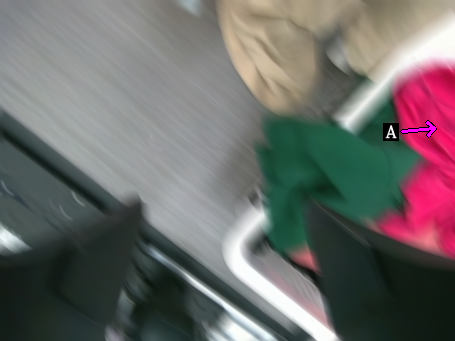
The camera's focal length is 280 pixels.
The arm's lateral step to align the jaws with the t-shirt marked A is 0.20m to the right.
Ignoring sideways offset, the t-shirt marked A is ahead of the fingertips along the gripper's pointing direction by 0.12m.
